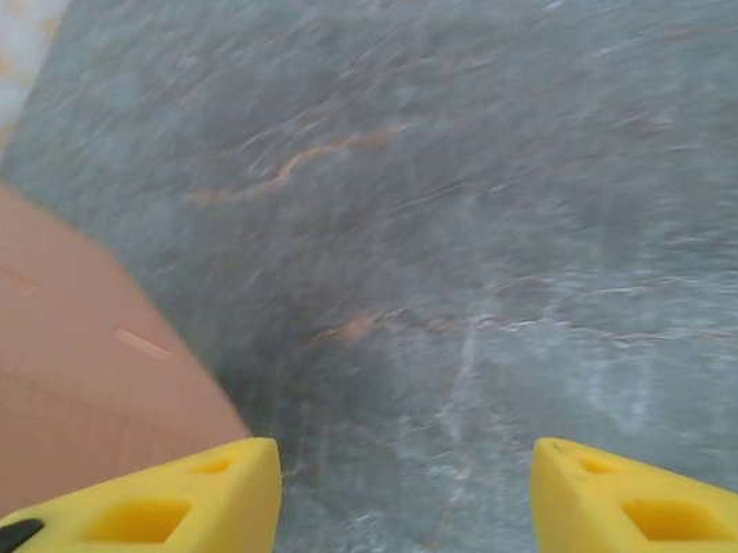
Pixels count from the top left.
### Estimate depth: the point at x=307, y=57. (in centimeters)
33.7cm

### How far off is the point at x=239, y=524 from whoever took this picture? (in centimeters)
7.7cm

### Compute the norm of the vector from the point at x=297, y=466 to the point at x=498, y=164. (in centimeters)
17.2cm

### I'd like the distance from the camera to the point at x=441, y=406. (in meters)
0.229m

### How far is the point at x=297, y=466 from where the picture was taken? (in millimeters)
268mm

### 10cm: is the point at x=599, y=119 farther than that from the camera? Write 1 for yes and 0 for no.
1

